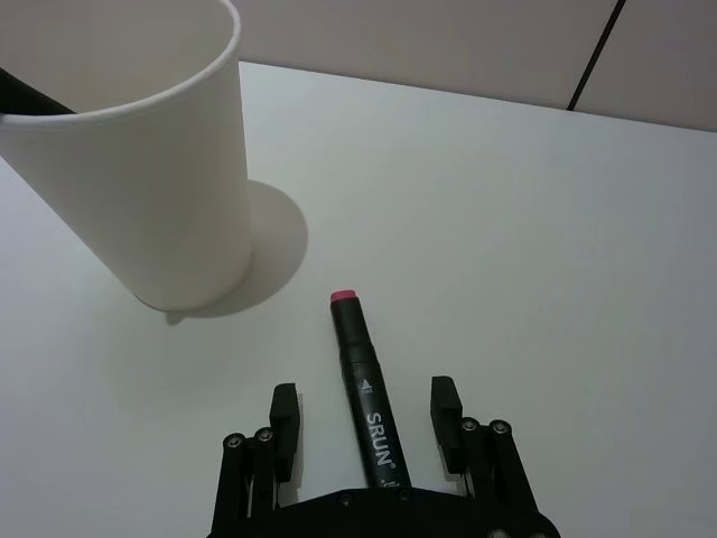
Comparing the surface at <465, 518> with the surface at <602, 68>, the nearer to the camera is the surface at <465, 518>.
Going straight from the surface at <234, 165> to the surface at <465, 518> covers 13.3 centimeters.
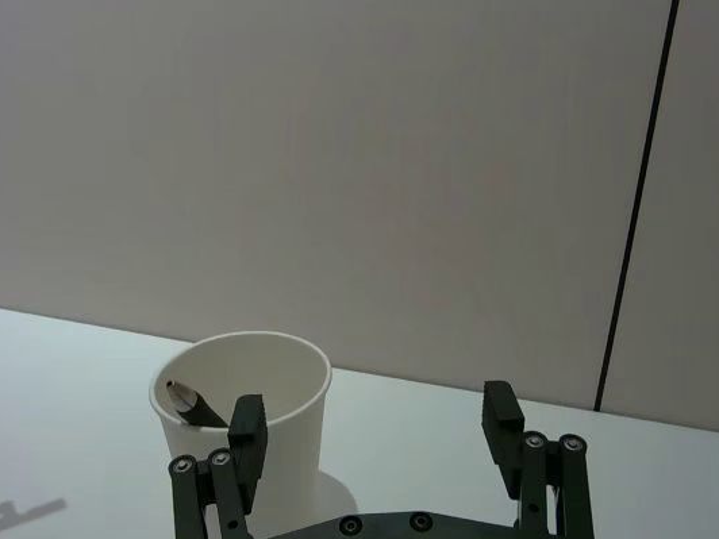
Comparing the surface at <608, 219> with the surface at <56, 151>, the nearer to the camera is the surface at <608, 219>.
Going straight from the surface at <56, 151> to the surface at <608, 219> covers 47.0 centimeters.
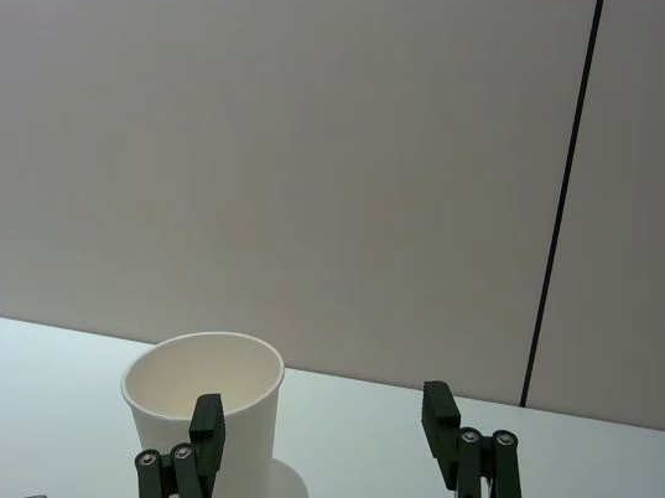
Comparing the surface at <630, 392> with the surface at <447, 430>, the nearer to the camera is the surface at <447, 430>.
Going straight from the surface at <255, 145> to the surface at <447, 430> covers 31.5 centimeters.
